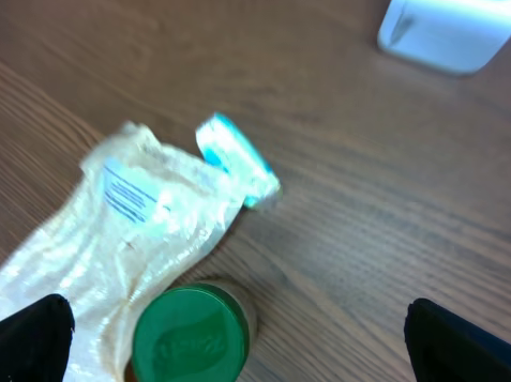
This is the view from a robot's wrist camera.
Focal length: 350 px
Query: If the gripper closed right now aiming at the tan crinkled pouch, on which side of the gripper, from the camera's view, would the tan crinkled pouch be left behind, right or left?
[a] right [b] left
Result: b
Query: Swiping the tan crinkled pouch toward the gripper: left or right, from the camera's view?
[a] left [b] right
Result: b
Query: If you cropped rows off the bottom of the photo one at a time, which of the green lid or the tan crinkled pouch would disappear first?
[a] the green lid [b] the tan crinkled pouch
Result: a
